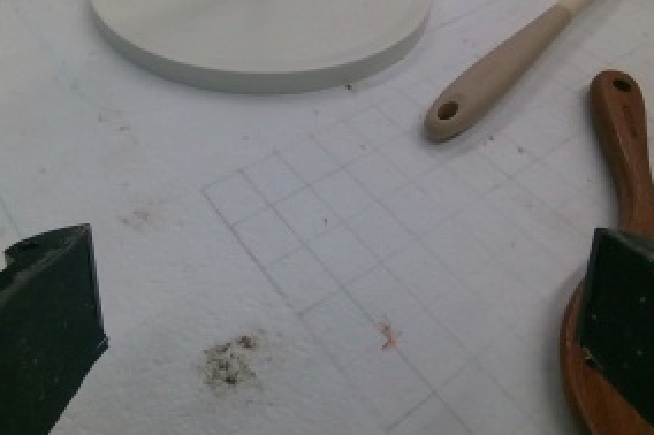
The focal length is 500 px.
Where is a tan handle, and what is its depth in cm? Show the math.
Pixel: (466, 100)
Opposite edges: (483, 59), (510, 85)
Span in the image = √((510 − 483)² + (85 − 59)²) = 37 px
True span ≈ 1.8 cm
Depth = focal length × true span ÷ span in the image = 500 × 1.8 ÷ 37 = 24.3 cm
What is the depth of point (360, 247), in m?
0.20
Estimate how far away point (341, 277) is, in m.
0.19
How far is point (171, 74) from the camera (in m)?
0.26
